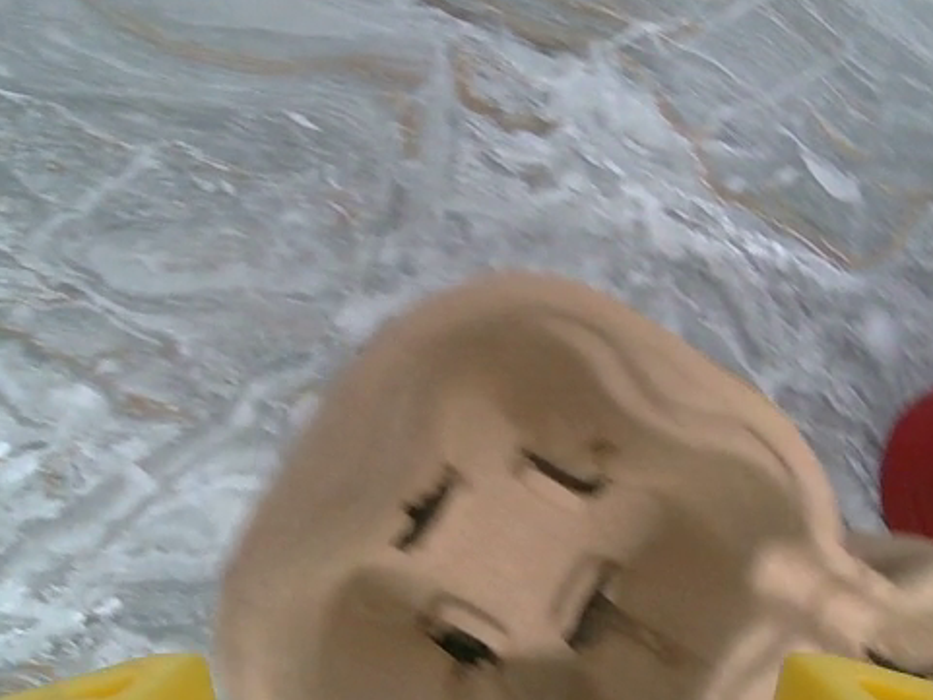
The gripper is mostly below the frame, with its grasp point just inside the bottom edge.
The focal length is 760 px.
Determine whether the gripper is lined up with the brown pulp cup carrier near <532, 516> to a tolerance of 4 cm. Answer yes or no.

yes

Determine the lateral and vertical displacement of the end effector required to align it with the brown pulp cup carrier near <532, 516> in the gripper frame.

right by 0.9 cm / down by 2.7 cm

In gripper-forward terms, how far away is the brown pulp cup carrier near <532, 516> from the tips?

8.1 cm

